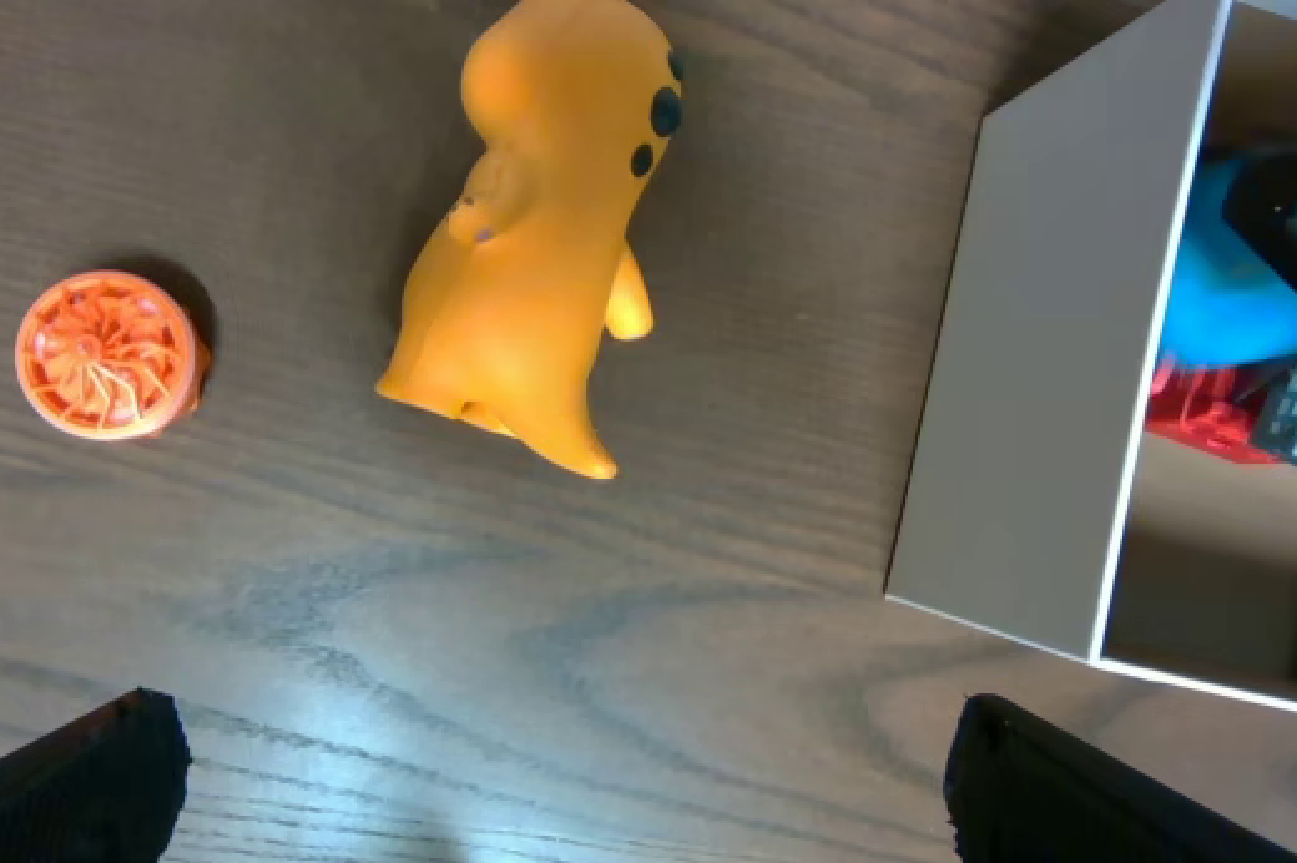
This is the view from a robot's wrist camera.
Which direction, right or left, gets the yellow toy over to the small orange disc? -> left
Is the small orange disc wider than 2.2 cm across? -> Yes
